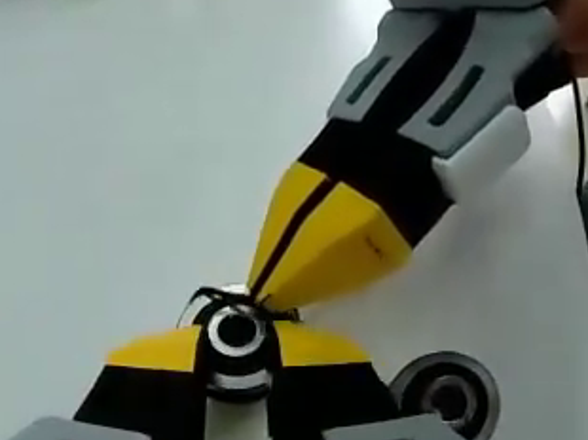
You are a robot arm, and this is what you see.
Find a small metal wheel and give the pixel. (234, 334)
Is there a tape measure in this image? No
